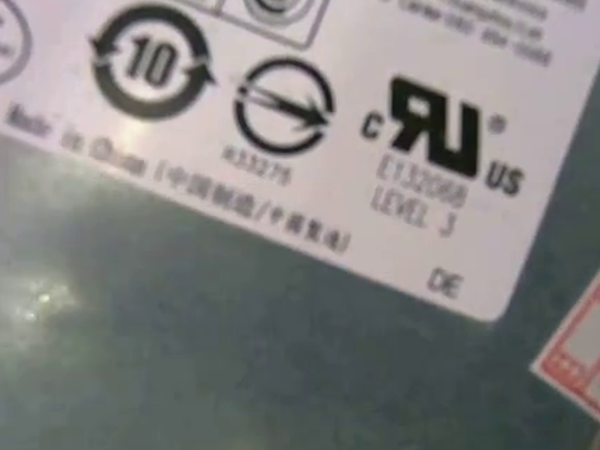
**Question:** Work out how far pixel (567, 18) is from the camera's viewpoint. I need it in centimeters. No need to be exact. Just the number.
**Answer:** 3

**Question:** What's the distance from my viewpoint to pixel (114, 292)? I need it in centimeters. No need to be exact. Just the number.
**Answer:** 3

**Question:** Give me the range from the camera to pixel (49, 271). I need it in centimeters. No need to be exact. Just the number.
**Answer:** 3

